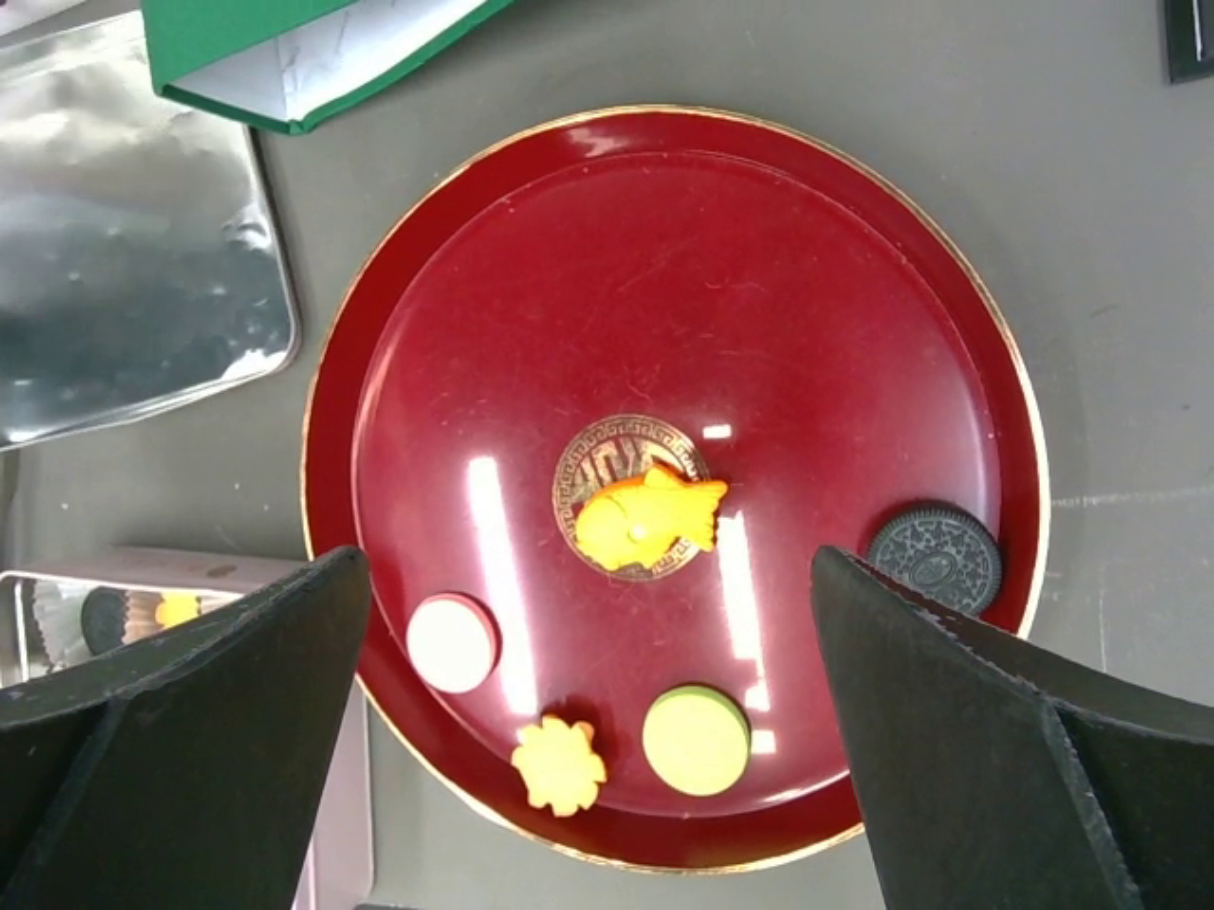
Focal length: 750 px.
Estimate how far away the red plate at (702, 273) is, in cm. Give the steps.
Physical size ≈ 30.0 cm
Opposite edges: (428, 765), (904, 199)
Size in the image = √((904 − 428)² + (765 − 199)²) = 740 px
Distance from the camera = focal length × physical size / size in the image = 750 × 30.0 / 740 = 30.4 cm
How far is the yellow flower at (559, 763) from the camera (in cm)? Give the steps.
Physical size ≈ 4.0 cm
Opposite edges: (541, 721), (579, 808)
Size in the image = √((579 − 541)² + (808 − 721)²) = 95 px
Distance from the camera = focal length × physical size / size in the image = 750 × 4.0 / 95 = 31.6 cm
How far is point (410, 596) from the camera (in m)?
0.351
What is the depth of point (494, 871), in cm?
35.6
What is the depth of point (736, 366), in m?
0.293
